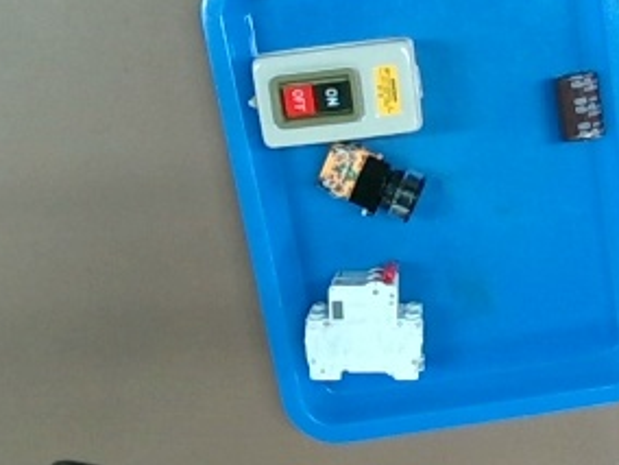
Using depth, how far is pixel (79,332) from pixel (192,380), in metres?
=> 0.088
Need depth of pixel (192,380) from the camera. (Unit: metres)
=> 0.633
Q: distance between pixel (417,186) and pixel (295,167), in metres?
=> 0.086
Estimate the camera's range to pixel (101,328). (Unit: metres)
=> 0.632
What's the distance from my viewpoint to pixel (493,291), in metres?
=> 0.584
What depth does the camera see pixel (79,332) at, in metres?
=> 0.635
I want to know how far pixel (66,199) is from the camera. (Unit: metres)
=> 0.611
